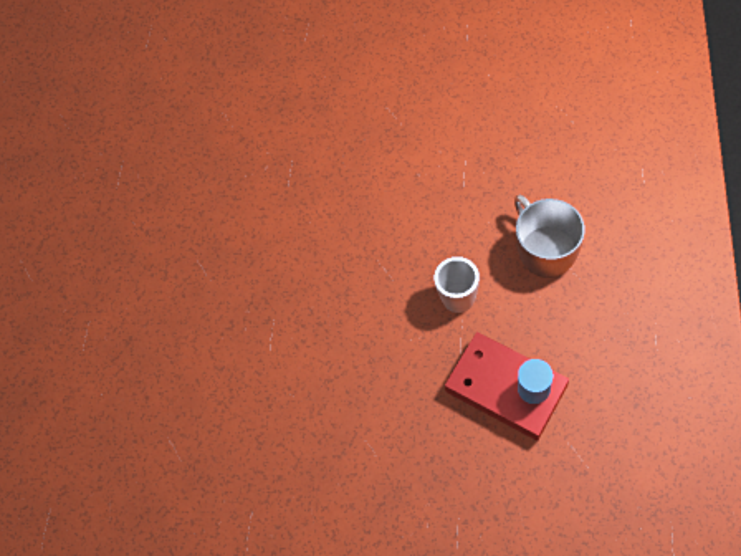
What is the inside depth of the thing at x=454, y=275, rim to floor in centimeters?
~5.8 cm
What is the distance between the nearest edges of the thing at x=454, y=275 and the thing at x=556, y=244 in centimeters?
~6.5 cm
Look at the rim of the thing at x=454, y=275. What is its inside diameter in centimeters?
~4.8 cm
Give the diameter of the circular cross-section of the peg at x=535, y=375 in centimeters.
~4.2 cm
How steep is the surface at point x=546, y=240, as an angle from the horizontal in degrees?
~0 degrees
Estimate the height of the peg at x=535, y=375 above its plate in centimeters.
~4.8 cm
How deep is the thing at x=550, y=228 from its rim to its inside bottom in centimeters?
~6.5 cm
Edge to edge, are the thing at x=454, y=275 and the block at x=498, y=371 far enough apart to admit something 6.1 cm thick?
nope
